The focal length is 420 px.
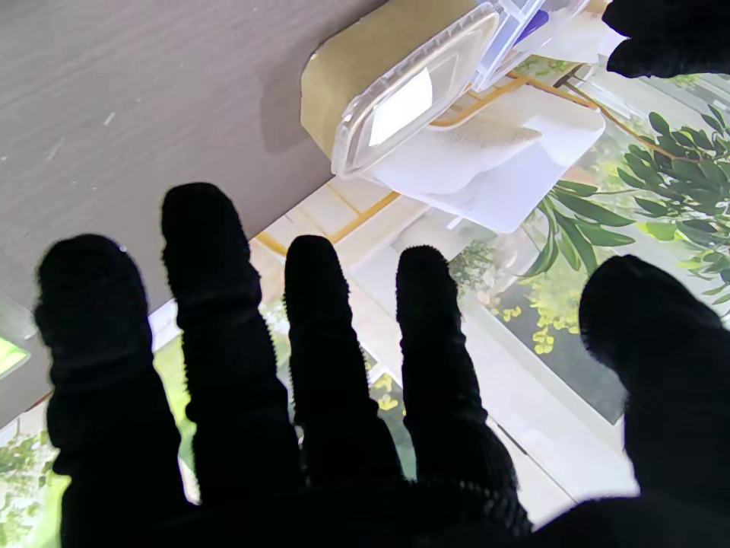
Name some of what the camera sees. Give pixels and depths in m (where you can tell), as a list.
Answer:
- brown container [353,68]: 0.287 m
- clear lid [414,99]

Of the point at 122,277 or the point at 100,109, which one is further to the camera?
the point at 100,109

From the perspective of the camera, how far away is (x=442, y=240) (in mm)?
521

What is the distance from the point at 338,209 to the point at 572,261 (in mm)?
285

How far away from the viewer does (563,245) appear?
519 mm

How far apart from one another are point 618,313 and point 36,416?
535mm

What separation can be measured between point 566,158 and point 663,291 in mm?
579

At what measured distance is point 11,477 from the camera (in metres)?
0.39

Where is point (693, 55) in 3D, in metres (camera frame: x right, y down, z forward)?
(0.159, -0.106, 0.211)

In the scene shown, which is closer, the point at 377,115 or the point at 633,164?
the point at 377,115

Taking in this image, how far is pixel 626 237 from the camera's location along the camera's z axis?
0.53 metres

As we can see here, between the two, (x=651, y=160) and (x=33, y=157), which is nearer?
(x=33, y=157)

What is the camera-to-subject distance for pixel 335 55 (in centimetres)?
29.0

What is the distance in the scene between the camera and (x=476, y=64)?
0.38m

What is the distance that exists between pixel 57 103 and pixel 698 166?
0.74 meters

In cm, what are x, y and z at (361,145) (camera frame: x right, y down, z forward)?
(-0.3, -10.5, 34.1)

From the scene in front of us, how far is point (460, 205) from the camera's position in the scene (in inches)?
21.10

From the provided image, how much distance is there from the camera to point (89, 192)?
0.23m
